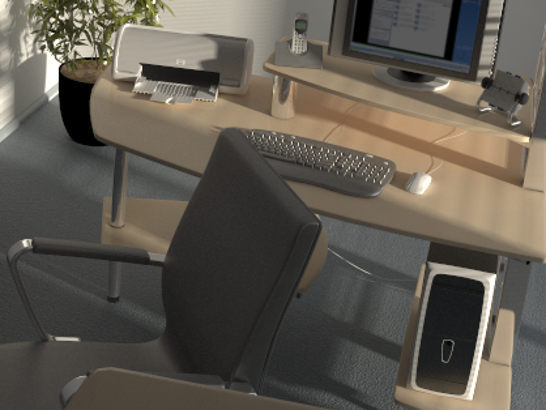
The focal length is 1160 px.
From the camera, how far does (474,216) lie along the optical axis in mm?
3114

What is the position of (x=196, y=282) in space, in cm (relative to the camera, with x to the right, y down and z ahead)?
(-17, 17, 261)

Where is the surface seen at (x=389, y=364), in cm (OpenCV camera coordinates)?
(38, 51, 376)

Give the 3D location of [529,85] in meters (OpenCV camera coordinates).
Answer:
(0.82, -0.38, 3.65)

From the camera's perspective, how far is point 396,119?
3696 millimetres

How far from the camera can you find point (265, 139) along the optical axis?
3.38 m

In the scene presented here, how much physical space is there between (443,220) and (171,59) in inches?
44.0

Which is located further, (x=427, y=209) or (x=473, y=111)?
(x=473, y=111)

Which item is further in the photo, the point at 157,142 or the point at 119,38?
the point at 119,38

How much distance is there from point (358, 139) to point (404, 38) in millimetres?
336

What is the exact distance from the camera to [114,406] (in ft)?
3.33

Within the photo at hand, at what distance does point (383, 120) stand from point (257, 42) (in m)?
1.75

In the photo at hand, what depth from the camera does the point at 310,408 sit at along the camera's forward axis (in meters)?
1.04

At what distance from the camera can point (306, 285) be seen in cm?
361

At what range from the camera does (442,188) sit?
3.25 metres

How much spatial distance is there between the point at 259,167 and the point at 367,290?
5.73 ft

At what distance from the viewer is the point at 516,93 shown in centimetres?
327

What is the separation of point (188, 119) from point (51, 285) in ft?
2.85

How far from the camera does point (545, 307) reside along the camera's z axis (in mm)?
4174

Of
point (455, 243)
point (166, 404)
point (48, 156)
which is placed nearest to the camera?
point (166, 404)

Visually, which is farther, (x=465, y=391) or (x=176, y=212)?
(x=176, y=212)

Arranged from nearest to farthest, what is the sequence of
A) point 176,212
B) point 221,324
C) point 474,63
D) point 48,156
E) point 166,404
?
point 166,404 < point 221,324 < point 474,63 < point 176,212 < point 48,156

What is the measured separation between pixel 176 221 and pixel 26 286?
0.55 meters
